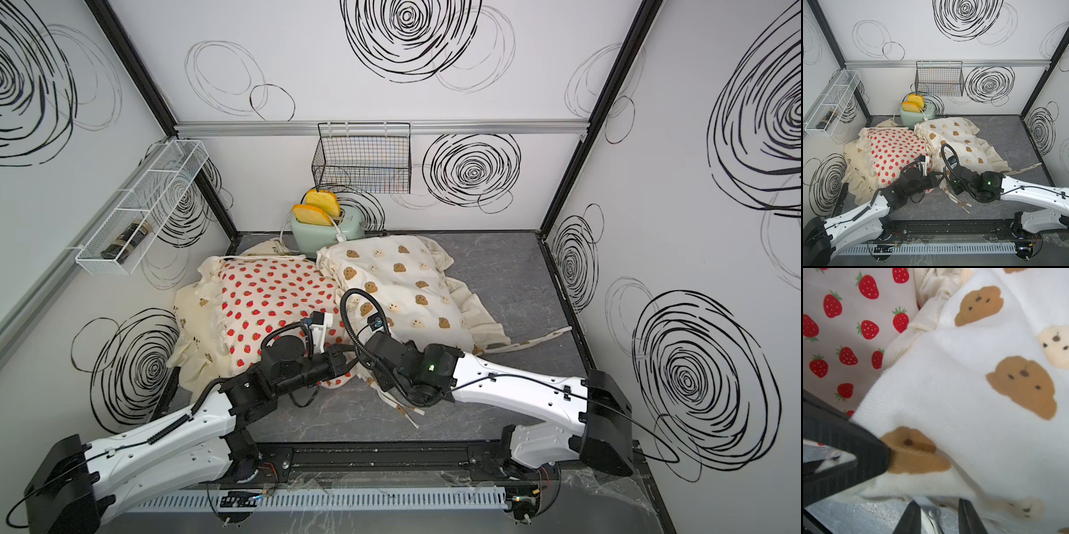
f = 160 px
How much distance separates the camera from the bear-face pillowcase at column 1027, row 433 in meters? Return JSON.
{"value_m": 0.090}

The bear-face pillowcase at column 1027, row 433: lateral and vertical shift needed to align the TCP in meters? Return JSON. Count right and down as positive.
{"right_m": 0.047, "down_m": -0.039}

